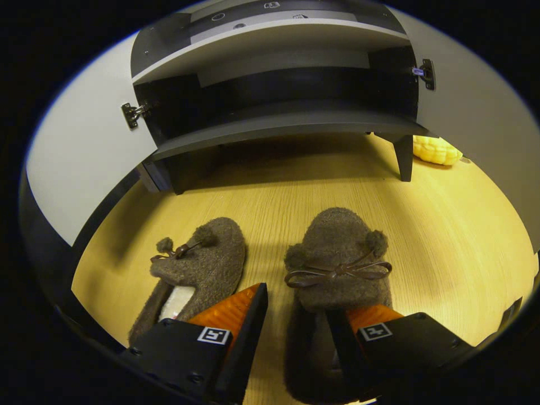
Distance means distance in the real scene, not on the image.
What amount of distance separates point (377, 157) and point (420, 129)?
0.553ft

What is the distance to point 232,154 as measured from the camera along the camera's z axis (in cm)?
45.2

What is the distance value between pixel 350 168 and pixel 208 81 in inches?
18.86

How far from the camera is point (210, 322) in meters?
0.08

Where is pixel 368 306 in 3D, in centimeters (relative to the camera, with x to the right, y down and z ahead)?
(6.3, 7.8, 8.7)

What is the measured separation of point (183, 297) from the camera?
5.67 inches

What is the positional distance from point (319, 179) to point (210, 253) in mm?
223

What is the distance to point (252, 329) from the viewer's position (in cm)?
8.1

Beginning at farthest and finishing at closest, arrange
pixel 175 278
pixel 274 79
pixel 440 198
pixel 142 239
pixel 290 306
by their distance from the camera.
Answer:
pixel 274 79 > pixel 142 239 > pixel 440 198 > pixel 290 306 > pixel 175 278

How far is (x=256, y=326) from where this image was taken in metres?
0.09

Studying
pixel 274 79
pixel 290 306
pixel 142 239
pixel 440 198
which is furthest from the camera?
pixel 274 79

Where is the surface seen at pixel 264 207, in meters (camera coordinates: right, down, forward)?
(-0.009, 0.008, 0.272)

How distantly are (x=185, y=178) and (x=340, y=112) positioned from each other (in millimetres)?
334

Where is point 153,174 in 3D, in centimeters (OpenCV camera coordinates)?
(-28.0, -7.7, 35.9)

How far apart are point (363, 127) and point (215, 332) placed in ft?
0.85

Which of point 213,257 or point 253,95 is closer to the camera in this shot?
point 213,257

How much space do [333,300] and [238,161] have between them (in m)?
0.38

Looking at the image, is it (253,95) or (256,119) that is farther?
(253,95)

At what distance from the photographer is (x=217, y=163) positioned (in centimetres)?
42.6

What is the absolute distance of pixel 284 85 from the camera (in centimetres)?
38.7

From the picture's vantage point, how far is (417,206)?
0.667ft

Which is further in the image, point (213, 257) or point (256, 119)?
point (256, 119)

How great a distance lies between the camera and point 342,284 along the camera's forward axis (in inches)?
4.04
